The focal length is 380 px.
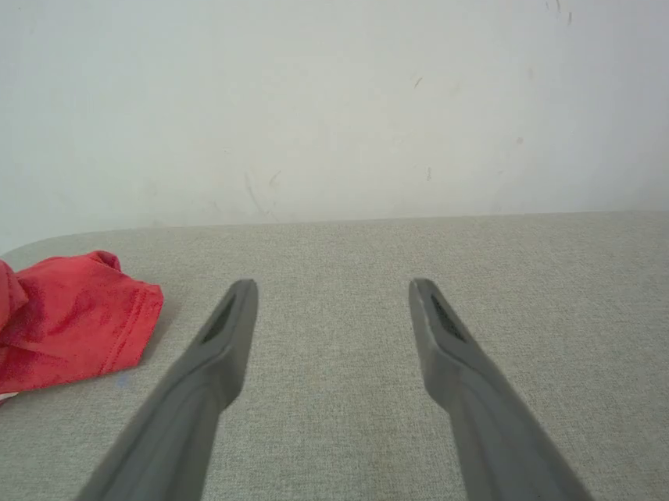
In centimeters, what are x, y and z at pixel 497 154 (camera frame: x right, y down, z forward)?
(23.6, -13.9, 54.6)

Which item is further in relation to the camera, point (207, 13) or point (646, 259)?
point (207, 13)

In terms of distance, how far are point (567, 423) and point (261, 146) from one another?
18.76 inches

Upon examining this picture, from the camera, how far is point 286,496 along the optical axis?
190 mm

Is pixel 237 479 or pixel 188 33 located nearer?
pixel 237 479

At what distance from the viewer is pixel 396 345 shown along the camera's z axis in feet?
0.87

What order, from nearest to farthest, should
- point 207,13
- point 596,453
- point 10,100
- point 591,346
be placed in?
1. point 596,453
2. point 591,346
3. point 207,13
4. point 10,100

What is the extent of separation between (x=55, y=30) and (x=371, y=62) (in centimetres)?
38.3

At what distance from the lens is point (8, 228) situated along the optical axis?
0.62 metres

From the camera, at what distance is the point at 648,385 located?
22.5cm

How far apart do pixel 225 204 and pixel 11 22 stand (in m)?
0.33

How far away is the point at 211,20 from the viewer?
1.489ft

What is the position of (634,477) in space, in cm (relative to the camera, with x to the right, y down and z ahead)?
(15.8, 12.0, 18.4)

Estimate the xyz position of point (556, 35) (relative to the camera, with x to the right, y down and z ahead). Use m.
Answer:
(0.273, -0.266, 0.456)

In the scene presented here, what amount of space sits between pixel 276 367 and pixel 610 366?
222mm

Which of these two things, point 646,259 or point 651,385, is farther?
point 646,259

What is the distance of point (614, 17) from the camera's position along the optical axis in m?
0.44

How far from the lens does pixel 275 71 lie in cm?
48.5

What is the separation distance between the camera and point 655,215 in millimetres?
418

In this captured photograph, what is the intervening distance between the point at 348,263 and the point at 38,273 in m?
0.24

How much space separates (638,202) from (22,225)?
991 millimetres

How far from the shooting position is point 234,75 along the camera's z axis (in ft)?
1.60

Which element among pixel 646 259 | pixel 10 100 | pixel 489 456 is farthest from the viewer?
pixel 10 100
